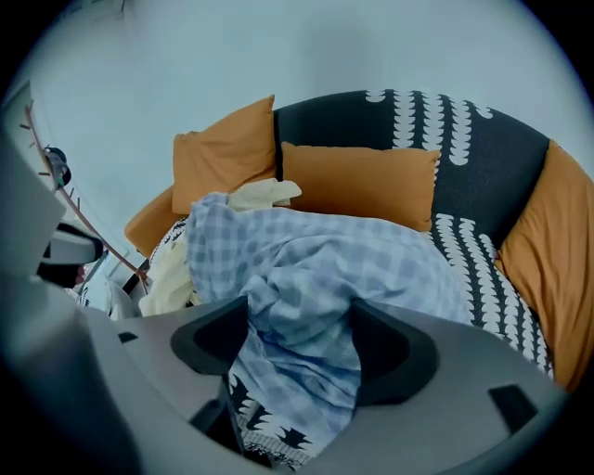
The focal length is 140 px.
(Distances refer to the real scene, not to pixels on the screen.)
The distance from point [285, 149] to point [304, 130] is 0.099 metres.
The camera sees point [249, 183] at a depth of 0.381 metres.
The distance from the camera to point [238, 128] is 0.333 metres.
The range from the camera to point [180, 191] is 0.457 metres.
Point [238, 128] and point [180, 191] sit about 0.351 metres from each other.
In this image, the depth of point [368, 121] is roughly 0.256 metres.
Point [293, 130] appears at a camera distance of 0.349 metres.
